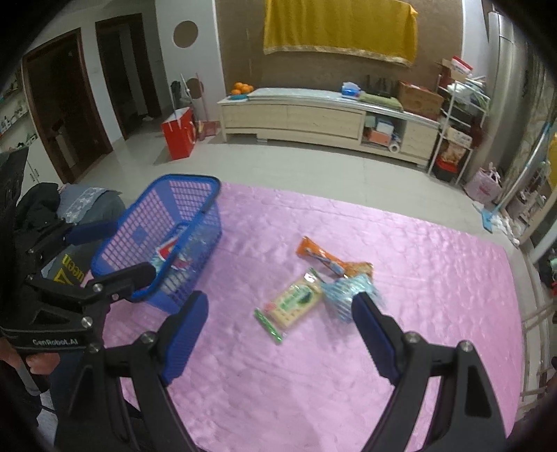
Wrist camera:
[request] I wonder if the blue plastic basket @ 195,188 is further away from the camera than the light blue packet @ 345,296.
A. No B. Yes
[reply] B
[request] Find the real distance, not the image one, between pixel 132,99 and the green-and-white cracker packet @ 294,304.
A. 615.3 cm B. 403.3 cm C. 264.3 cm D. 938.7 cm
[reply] B
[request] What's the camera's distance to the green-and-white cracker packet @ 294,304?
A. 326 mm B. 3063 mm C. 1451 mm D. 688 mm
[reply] A
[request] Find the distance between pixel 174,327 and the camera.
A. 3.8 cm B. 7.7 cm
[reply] B
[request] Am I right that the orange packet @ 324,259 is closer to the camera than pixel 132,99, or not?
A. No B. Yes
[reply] B
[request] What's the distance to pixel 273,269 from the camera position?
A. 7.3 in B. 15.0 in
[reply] B
